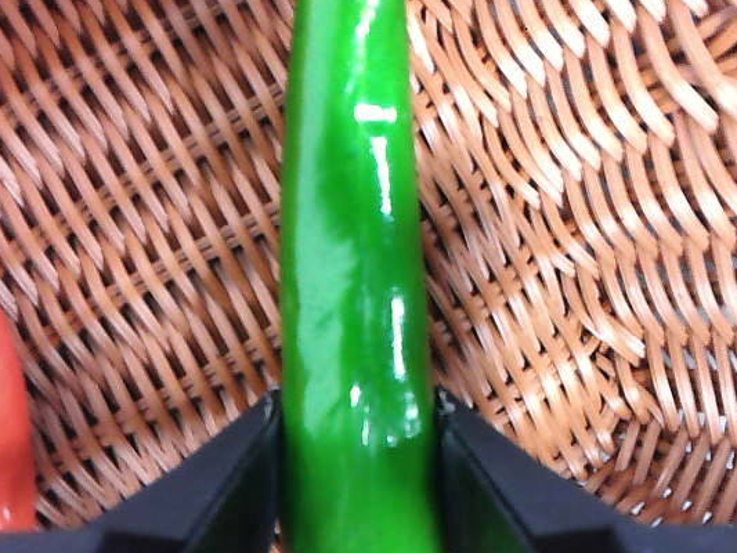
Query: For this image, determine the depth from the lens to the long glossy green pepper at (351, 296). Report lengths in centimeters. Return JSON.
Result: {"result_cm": 10.4}
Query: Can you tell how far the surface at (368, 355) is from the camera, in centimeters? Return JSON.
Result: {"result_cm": 10.4}
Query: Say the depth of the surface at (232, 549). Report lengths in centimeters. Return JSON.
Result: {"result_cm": 9.3}
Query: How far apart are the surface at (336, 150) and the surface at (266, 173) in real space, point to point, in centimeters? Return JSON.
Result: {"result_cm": 3.8}
